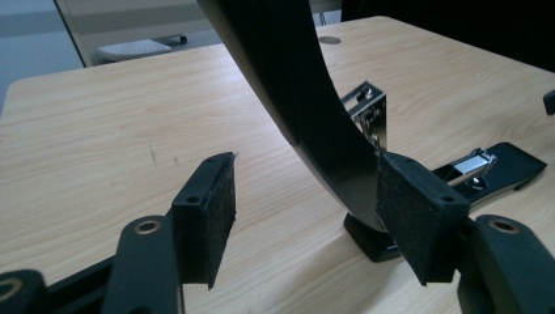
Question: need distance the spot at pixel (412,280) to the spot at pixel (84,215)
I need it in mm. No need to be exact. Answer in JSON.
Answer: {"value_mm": 279}

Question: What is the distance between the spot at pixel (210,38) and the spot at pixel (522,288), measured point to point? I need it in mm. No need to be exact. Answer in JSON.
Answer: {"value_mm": 2367}

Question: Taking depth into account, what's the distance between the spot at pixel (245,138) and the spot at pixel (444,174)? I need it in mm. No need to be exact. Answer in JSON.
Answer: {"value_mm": 209}

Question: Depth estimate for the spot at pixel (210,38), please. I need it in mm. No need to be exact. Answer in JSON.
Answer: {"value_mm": 2155}

